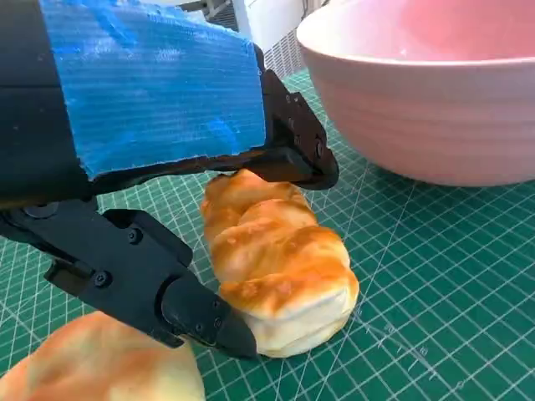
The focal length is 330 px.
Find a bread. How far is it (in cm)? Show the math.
Pixel: (94, 359)
Endpoints: (28, 356), (193, 356)
Span in the image = 193 − 28 = 165 px
Physical span ≈ 6.0 cm
Depth = focal length × physical span / span in the image = 330 × 6.0 / 165 = 12.0 cm
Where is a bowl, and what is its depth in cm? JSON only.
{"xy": [424, 83], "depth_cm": 12.6}
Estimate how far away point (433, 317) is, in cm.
14.7
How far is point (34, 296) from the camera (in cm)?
20.7
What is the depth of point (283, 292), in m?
0.123
